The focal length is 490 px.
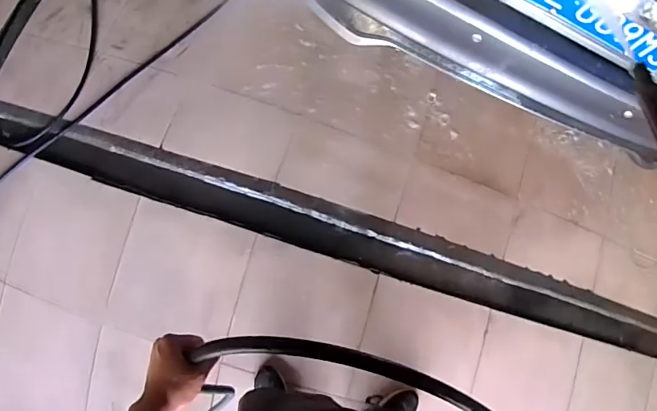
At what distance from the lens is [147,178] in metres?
1.39

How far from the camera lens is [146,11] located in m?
1.46

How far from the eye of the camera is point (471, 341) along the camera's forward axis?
4.646ft

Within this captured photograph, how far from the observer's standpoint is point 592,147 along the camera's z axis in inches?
60.74

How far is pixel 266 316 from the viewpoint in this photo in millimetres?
1355

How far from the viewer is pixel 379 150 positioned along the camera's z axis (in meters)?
1.50

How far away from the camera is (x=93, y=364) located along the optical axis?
1.19m

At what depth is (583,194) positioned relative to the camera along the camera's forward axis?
60.86 inches

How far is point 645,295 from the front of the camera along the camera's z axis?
1564mm
